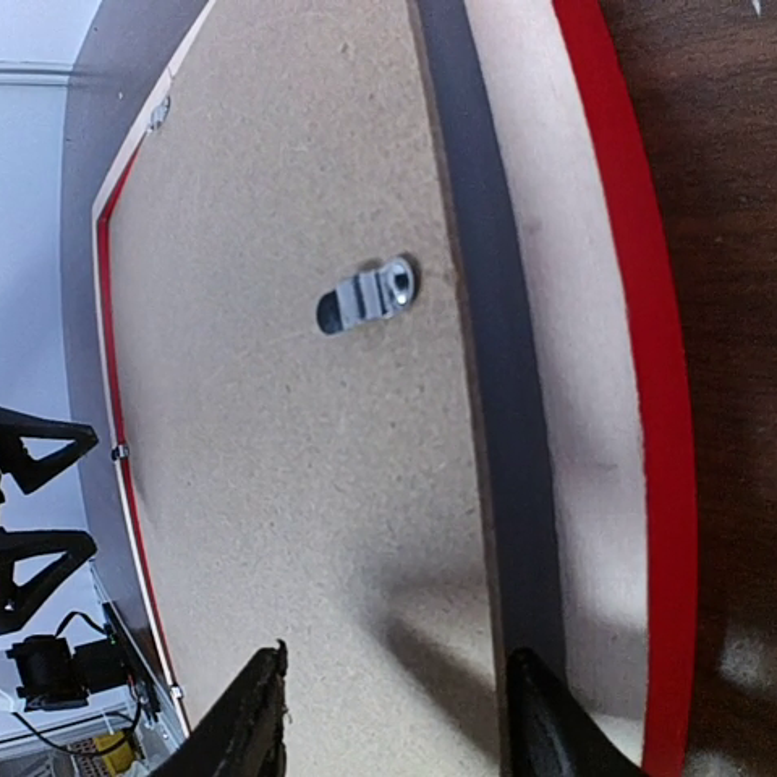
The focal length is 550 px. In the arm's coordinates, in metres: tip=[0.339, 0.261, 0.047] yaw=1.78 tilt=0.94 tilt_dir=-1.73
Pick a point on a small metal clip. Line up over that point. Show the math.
Small metal clip: pixel (374, 295)
Spot straight below the gripper: (442, 655)
Offset right in the picture ≈ -0.014 m
Offset up in the picture ≈ 0.069 m
Picture right, in the arm's axes = (cos(yaw), sin(yaw)) = (cos(1.78), sin(1.78)) = (-0.208, 0.978)
Picture up, in the arm's axes = (-sin(yaw), cos(yaw)) = (-0.978, -0.208)
Move = offset right × picture right + offset up × picture up = -0.014 × (-0.208, 0.978) + 0.069 × (-0.978, -0.208) = (-0.065, -0.028) m
Goal = tip + move = (0.339, 0.261) + (-0.065, -0.028) = (0.274, 0.233) m
Length of the move = √((-0.065)² + (-0.028)²) = 0.071 m
Already lined up (within 0.02 m)? 0.071 ≥ 0.02, so no
